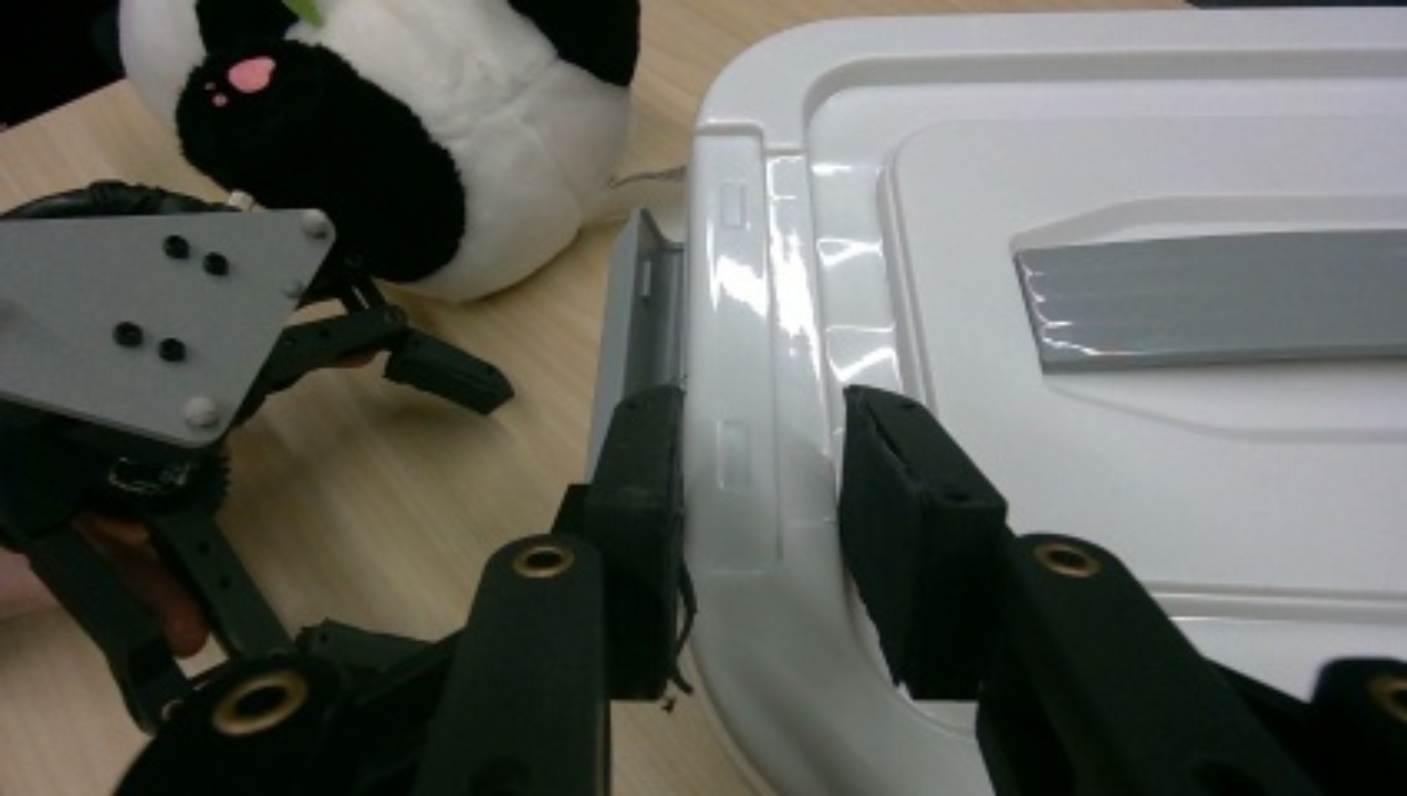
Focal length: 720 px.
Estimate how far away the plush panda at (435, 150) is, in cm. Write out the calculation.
True size ~ 14.2 cm
Endpoints: (184, 150), (622, 150)
Size in pixels = 622 - 184 = 438 px
Depth = focal length * true size / size in pixels = 720 * 14.2 / 438 = 23.3 cm
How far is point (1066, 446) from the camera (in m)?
0.168
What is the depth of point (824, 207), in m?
0.195
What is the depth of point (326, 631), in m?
0.205
